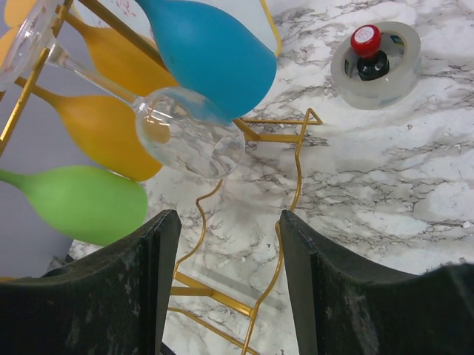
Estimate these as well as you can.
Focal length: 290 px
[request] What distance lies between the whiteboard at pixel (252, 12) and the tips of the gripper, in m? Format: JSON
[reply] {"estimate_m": 0.438}
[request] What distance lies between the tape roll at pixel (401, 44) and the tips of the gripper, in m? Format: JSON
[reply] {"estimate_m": 0.370}
